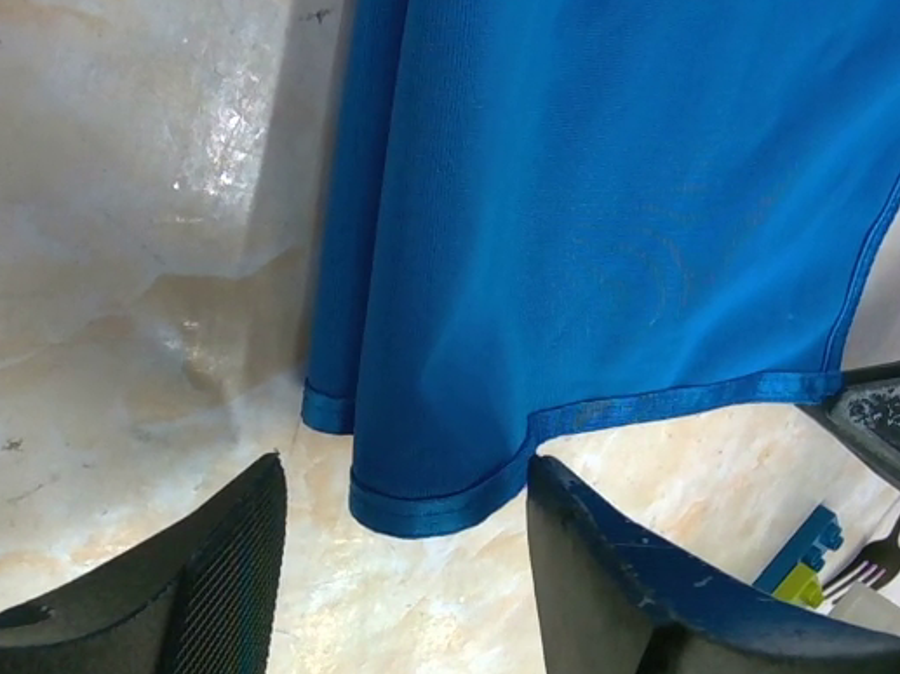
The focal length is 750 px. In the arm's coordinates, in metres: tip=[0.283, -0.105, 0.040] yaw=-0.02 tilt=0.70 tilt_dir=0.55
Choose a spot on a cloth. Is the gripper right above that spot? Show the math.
Cloth: pixel (638, 129)
Spot straight below the gripper: (407, 475)
Gap right in the picture ≈ 0.081 m
Gap up in the picture ≈ 0.054 m
Picture right, in the arm's axes = (cos(yaw), sin(yaw)) = (cos(-0.02), sin(-0.02)) = (1.000, -0.020)
Picture up, in the arm's axes = (-sin(yaw), cos(yaw)) = (0.020, 1.000)
Move = gap right × picture right + gap up × picture up = 0.081 × (1.000, -0.020) + 0.054 × (0.020, 1.000) = (0.082, 0.052) m
Target = tip + move = (0.283, -0.105) + (0.082, 0.052) = (0.365, -0.053) m
Length of the move = √(0.082² + 0.052²) = 0.097 m
Lined up (within 0.02 m)? 0.097 ≥ 0.02, so no
